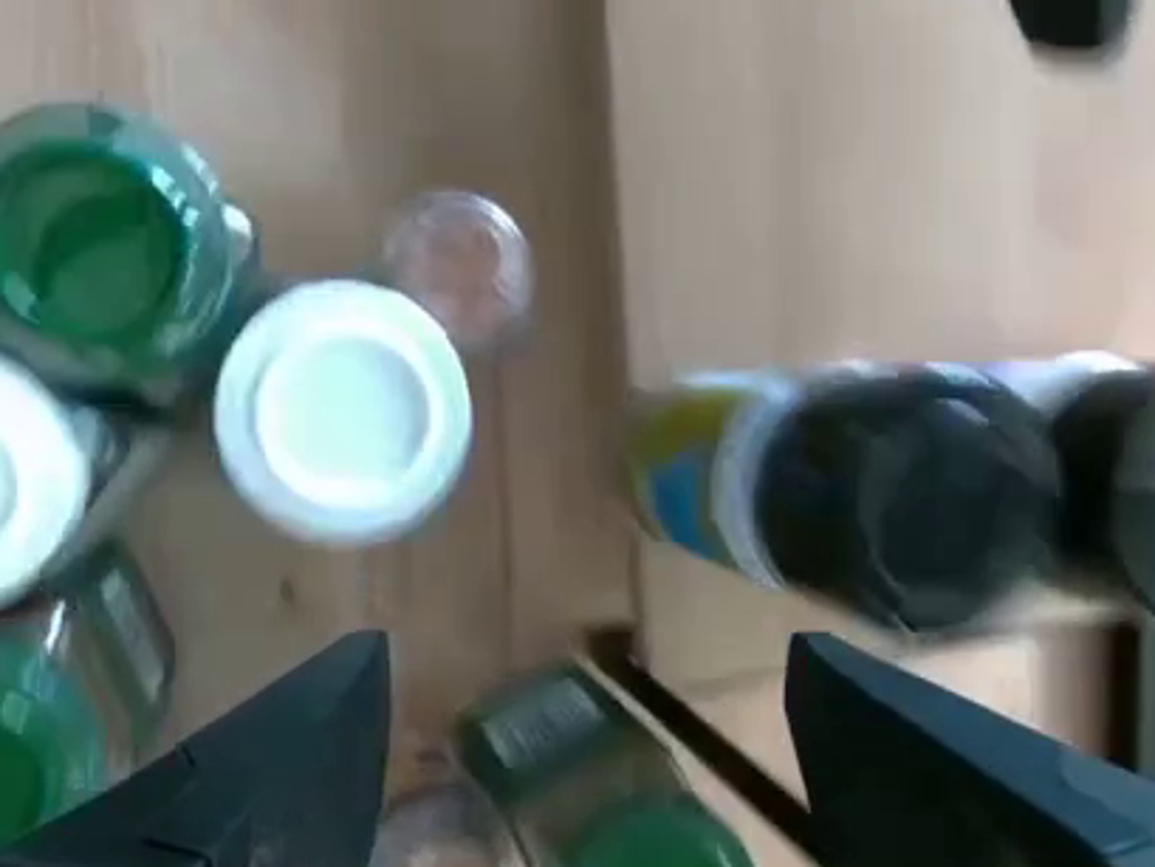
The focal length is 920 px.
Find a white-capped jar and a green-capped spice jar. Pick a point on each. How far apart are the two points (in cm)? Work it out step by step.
White-capped jar: at (343, 405), depth ≈ 16.3 cm
Green-capped spice jar: at (639, 859), depth ≈ 19.0 cm
Difference across the image ≈ 10.8 cm
Depth difference = 19.0 - 16.3 = 2.7 cm
Distance = sqrt(difference across the image^2 + depth difference^2) = sqrt(10.8^2 + 2.7^2) = 11.1 cm
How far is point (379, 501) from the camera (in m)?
0.166
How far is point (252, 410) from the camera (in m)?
0.160
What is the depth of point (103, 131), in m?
0.150
